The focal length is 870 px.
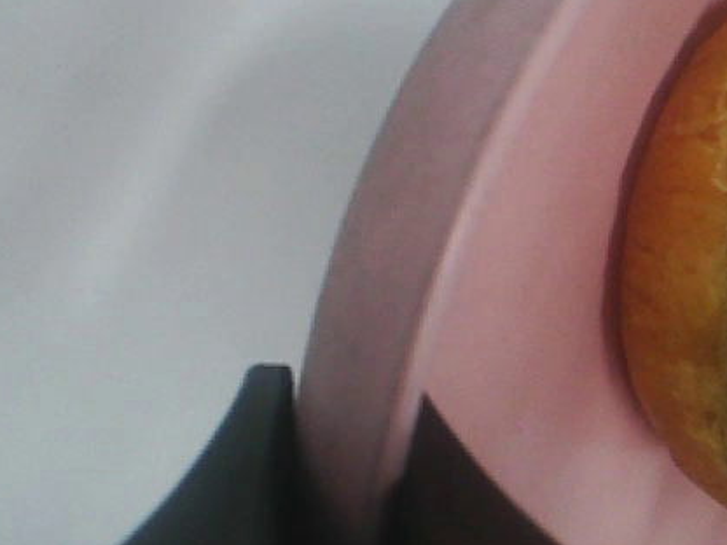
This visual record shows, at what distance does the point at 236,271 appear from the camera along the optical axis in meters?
0.28

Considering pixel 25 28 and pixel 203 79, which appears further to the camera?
pixel 203 79

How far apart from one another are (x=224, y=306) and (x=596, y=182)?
159 millimetres

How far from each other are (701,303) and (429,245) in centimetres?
7.2

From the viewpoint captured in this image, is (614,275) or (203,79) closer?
(614,275)

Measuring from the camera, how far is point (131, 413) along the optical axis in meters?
0.26

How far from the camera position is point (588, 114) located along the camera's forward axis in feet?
0.45

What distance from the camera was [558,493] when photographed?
5.94 inches

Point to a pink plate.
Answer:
(512, 339)

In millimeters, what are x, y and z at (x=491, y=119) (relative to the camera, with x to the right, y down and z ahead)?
(12, -14, 81)

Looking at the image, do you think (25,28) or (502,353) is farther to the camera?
(25,28)

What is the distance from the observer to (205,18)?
25.8 cm

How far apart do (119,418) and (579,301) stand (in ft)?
0.52

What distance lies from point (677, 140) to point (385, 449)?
0.284 ft

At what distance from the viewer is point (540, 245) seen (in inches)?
5.51

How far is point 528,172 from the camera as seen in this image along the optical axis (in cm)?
13.4

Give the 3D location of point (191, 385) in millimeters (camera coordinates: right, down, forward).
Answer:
(-54, 35, 274)

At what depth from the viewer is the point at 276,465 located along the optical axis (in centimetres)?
9.2
